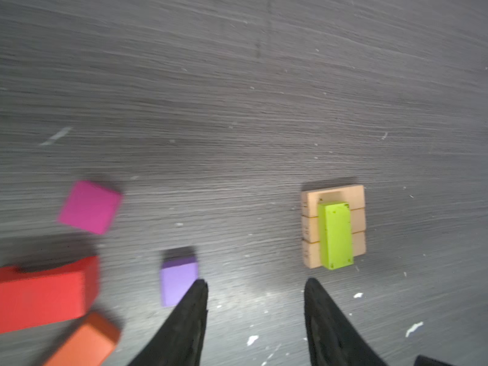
Query: Left or right: which direction should I push the lime green block at (x=335, y=229) to close its gap with the photo's centre line?
Result: left
Query: Told to pick the object farther left in the photo, which should the robot choose: the lime green block at (x=335, y=229) or the magenta cube at (x=91, y=206)?
Result: the magenta cube
Query: To slide the magenta cube at (x=91, y=206) away from the centre of the photo, which side of it should I push, right or left?
Result: right
